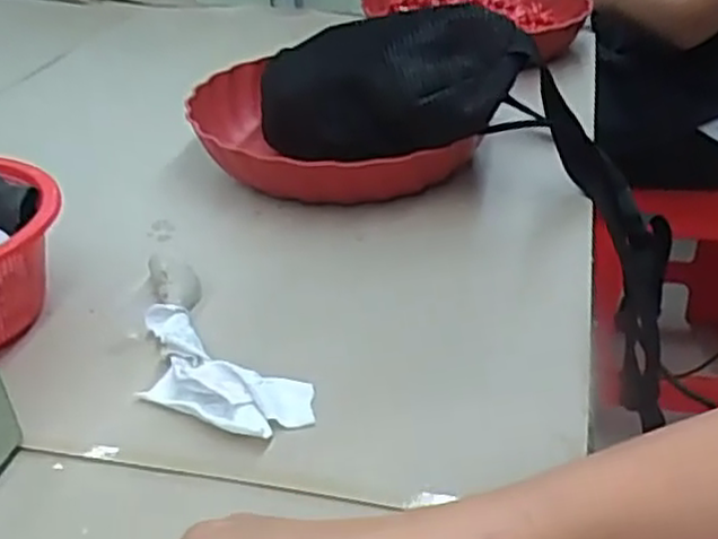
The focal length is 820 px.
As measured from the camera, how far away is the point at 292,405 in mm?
422

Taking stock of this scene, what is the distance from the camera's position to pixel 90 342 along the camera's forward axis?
478mm

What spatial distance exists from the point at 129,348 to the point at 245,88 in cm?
31.9

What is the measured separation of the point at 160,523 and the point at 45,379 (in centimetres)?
12.9

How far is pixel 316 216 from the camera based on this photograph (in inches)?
23.42

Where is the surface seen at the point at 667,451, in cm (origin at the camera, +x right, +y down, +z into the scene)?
(11.6, 6.8, 30.2)

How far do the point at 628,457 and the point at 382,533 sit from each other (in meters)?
0.104

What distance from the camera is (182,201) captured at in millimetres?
596

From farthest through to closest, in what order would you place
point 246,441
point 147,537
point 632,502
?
point 246,441 > point 147,537 > point 632,502

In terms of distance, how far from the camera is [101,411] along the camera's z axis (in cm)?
42.6

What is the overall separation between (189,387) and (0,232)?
0.456ft

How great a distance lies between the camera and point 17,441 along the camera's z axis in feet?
1.320

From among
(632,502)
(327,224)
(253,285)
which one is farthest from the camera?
(327,224)

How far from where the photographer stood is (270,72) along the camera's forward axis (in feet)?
2.083

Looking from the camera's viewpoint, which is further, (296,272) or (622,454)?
(296,272)

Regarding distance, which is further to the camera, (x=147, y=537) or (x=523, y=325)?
(x=523, y=325)

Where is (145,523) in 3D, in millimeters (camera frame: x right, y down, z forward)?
(-94, 112, 364)

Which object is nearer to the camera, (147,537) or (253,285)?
(147,537)

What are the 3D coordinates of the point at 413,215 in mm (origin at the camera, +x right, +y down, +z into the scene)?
(40, -39, 593)

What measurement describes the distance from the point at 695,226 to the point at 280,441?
0.925 m

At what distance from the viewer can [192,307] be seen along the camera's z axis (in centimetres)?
49.9

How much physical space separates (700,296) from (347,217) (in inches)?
47.45

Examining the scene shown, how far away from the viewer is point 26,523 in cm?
36.8
